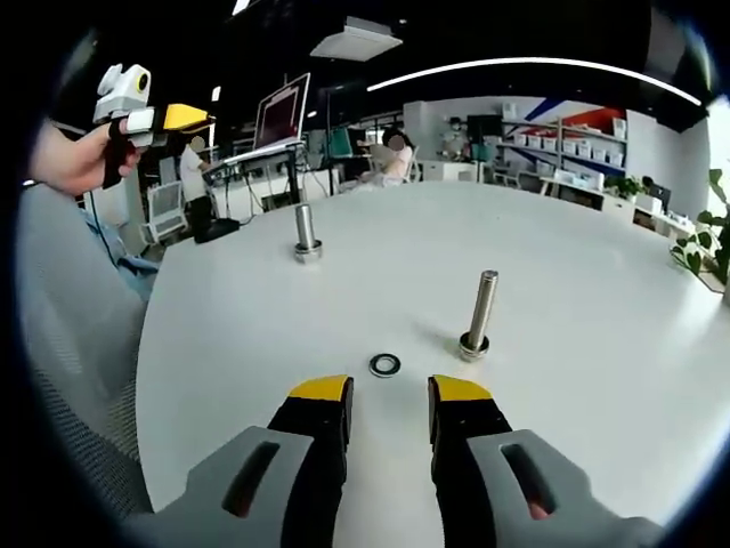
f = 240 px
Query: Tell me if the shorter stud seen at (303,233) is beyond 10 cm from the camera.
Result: Yes
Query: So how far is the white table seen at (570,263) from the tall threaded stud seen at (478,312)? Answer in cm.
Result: 23.2
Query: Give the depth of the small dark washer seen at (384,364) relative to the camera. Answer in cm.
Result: 13.6
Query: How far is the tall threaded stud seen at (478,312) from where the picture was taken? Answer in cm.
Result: 12.2
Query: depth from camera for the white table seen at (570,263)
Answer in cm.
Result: 24.5
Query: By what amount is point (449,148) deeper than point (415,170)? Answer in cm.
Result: 69.3
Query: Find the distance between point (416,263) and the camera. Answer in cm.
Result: 25.8
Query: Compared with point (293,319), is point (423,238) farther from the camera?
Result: Yes
